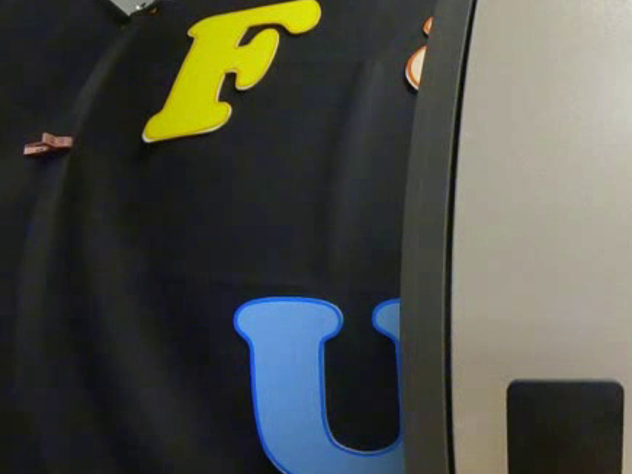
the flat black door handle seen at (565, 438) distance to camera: 0.089 meters
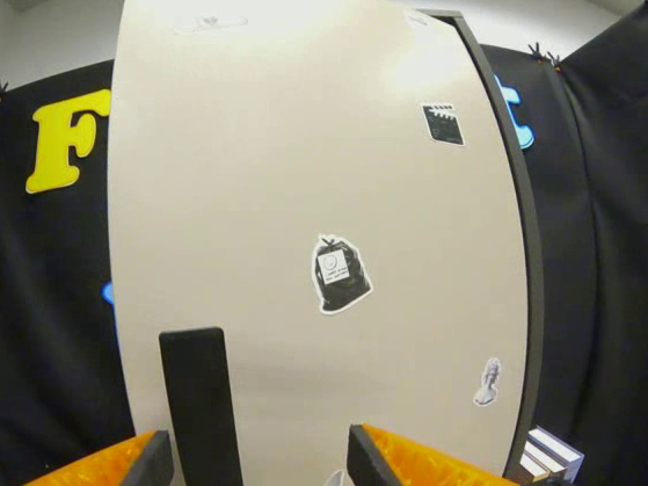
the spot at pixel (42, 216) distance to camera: 0.718 meters
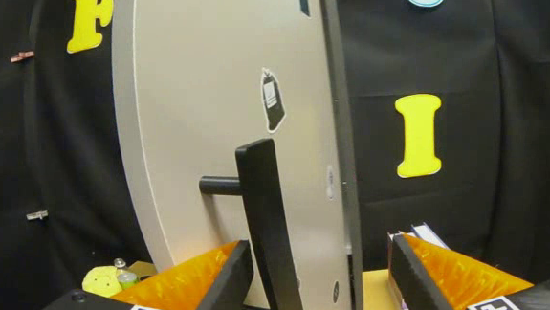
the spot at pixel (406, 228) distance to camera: 0.961 meters
